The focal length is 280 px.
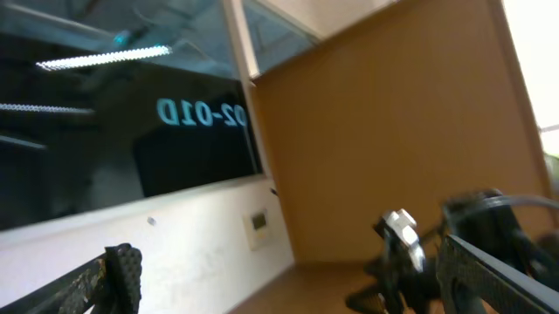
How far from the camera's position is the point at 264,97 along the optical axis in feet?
3.660

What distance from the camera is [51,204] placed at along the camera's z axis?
60.7 cm

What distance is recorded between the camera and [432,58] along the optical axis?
775 mm

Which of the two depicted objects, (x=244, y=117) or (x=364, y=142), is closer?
(x=364, y=142)

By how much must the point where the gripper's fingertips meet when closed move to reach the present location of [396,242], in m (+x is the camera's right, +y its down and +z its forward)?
(0.166, 0.087, 0.303)

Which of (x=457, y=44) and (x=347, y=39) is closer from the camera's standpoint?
(x=457, y=44)

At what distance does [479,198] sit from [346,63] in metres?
0.670

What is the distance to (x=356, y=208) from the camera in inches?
37.08

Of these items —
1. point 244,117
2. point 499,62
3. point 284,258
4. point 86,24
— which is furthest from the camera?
point 244,117

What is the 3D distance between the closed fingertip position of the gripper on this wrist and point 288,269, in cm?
103.1

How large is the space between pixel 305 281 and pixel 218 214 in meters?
0.352

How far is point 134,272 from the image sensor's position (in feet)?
0.282

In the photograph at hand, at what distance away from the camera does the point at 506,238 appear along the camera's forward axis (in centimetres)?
33.3

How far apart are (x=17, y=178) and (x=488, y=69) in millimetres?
1108

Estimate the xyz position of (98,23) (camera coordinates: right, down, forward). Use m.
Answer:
(-0.529, -0.389, 0.816)

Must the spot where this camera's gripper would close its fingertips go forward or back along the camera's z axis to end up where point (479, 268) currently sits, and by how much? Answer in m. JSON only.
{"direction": "back", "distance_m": 0.025}

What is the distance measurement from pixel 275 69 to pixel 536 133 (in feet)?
2.617

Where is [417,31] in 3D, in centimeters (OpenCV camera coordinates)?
(38.4, -35.3, 78.9)

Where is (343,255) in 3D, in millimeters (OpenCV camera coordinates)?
(222, 344, 988)

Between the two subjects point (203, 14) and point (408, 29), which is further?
point (203, 14)

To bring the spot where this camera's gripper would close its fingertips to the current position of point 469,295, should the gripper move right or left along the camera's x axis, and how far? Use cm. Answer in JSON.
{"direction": "right", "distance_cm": 5.2}

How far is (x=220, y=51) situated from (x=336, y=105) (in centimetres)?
55.2

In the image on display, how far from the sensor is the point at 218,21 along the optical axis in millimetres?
1214

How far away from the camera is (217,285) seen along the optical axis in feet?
2.759

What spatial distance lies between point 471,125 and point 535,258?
51.8cm

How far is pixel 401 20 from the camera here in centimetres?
81.0

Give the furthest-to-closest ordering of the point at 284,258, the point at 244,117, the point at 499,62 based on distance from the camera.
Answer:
the point at 244,117 → the point at 284,258 → the point at 499,62
